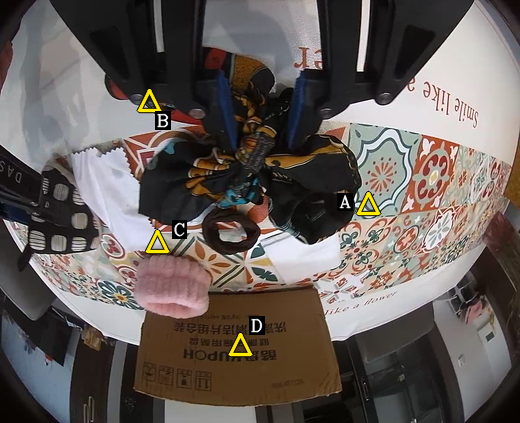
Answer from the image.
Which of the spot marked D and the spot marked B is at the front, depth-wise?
the spot marked B
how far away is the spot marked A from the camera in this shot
180 mm
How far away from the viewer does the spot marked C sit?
181 mm
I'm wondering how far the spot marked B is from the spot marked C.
152 mm
